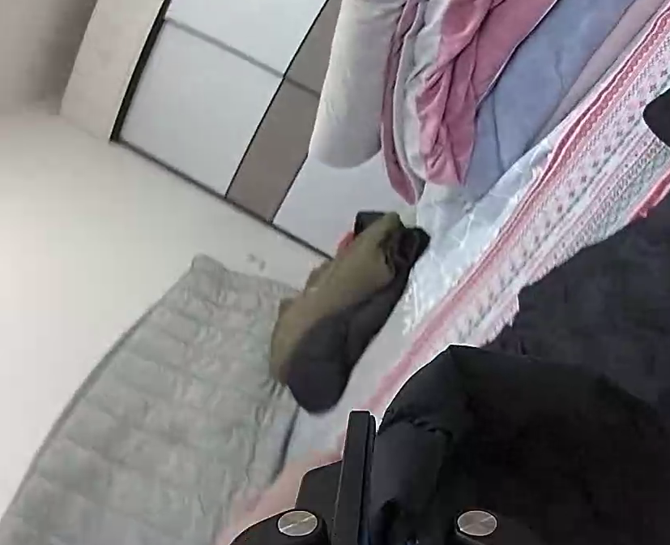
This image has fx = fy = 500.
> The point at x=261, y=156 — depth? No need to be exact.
It's about 248 centimetres away.
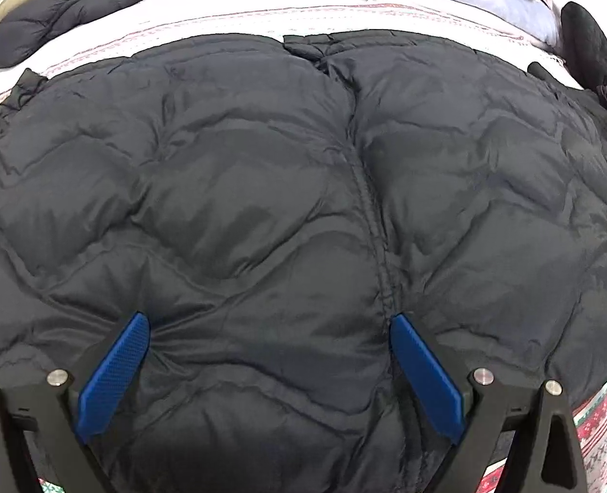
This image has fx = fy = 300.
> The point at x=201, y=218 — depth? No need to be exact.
It's about 10 centimetres away.
